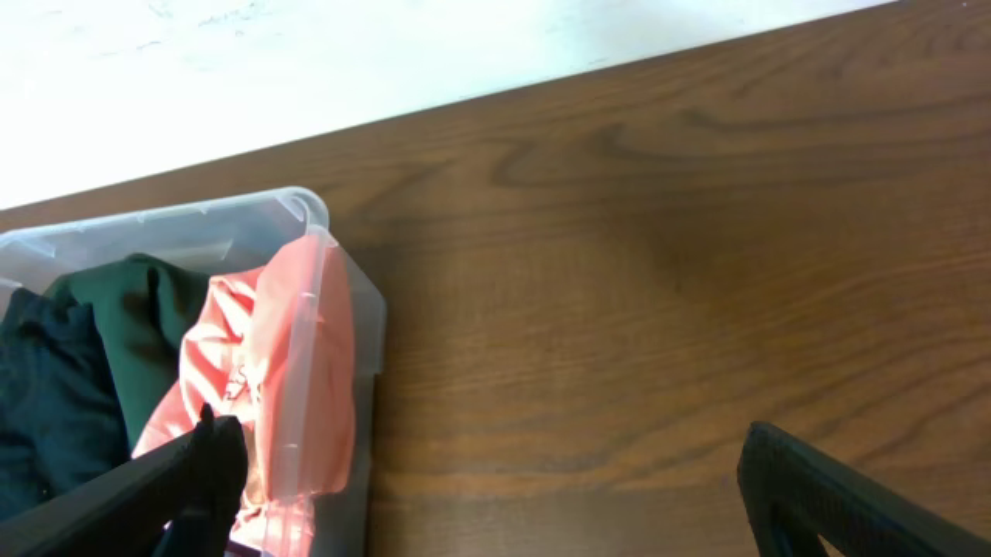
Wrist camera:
1. Which way should I jog the tool to line it up with the container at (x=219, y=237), left or right?
To bring the tool in line with the container, nudge it left.
2. how far till the fingertips are even with the blue garment at (x=64, y=435)
The axial distance from the jaws to the blue garment at (x=64, y=435) is 15.3 centimeters.
3. Find the left/right offset of the green garment at (x=146, y=294) relative to the tips of the gripper.
The horizontal offset in the image from the tool tip to the green garment at (x=146, y=294) is 21.8 centimeters left.
4. Compute the distance along the gripper's forward axis from the finger tips to the container.
For the fingertips to be even with the container, the arm must advance 25.6 centimeters.
5. How deep is the pink garment at (x=239, y=364) relative to the fingertips, in the gripper's pointing direction?
The approach-axis offset between the TCP and the pink garment at (x=239, y=364) is 18.2 centimeters.
6. How far back from the lens is the green garment at (x=146, y=294)?
From the lens, the green garment at (x=146, y=294) is about 31.3 centimeters away.
7. What lateral correction lines the TCP up with the blue garment at (x=64, y=435)?
The horizontal offset in the image from the tool tip to the blue garment at (x=64, y=435) is 25.1 centimeters left.
8. Looking at the image, how far left or right of the fingertips is the pink garment at (x=239, y=364)?
Seen from the wrist camera, the pink garment at (x=239, y=364) is offset from the fingertips by 15.5 centimeters left.
